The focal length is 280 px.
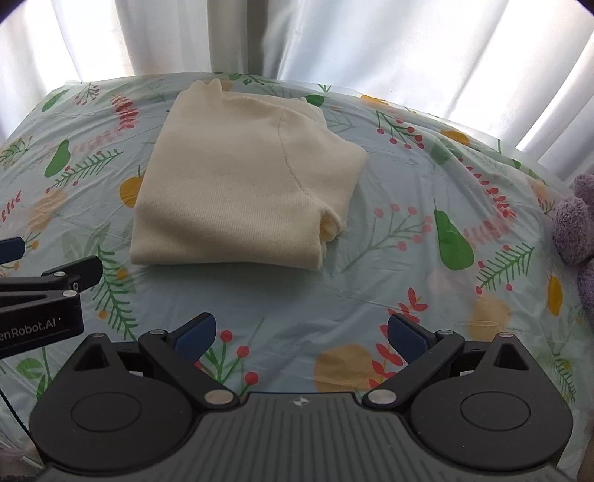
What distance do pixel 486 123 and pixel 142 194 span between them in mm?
598

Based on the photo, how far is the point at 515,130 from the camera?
1.321ft

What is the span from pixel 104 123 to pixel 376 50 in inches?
18.96

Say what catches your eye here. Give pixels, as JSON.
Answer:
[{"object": "purple plush toy", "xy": [575, 230]}]

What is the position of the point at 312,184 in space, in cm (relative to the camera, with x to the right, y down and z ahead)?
(1.0, -6.3, 25.7)

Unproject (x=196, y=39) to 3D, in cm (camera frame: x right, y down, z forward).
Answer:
(-19.2, -38.6, 36.8)

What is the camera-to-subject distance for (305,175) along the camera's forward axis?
0.857ft

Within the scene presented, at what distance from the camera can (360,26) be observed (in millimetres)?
335

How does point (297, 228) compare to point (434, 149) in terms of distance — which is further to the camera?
point (434, 149)

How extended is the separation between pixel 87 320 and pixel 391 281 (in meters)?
0.323

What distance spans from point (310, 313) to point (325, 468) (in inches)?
8.40

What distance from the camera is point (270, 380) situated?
0.216 metres

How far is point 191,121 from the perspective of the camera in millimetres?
299

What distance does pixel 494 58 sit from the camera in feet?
0.983

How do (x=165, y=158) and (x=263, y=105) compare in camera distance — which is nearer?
(x=165, y=158)

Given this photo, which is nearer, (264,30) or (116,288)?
(116,288)

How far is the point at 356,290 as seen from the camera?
26.4 centimetres

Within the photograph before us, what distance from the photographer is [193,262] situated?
24.2 cm
